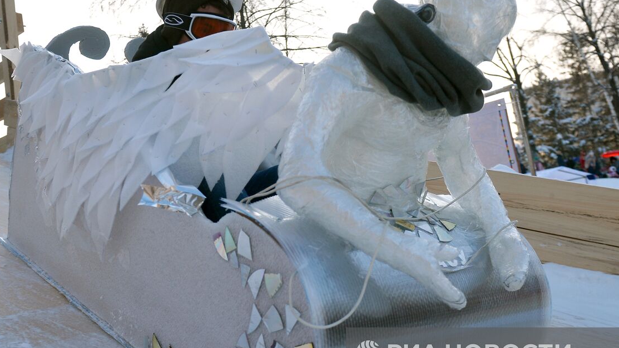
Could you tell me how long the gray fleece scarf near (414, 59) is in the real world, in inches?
12.5

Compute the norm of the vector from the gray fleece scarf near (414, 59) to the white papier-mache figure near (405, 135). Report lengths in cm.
19.5

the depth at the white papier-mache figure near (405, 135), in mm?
1950

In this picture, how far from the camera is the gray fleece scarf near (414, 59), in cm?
182.7

